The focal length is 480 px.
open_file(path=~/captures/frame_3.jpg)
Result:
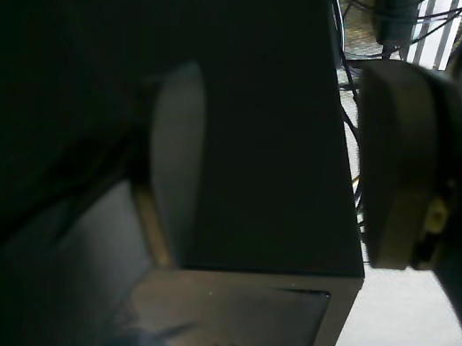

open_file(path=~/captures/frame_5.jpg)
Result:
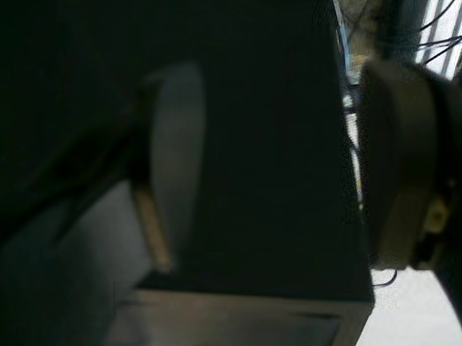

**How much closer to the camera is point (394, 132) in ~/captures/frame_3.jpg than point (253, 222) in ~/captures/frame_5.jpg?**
211mm

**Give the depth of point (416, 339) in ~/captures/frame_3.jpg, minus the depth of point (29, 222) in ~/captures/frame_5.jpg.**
1320mm

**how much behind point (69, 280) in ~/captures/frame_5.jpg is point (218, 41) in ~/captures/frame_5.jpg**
roughly 358mm

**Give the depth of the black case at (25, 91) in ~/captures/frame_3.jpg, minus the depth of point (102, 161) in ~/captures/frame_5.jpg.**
258mm

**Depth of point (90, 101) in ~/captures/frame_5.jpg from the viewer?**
roughly 375mm

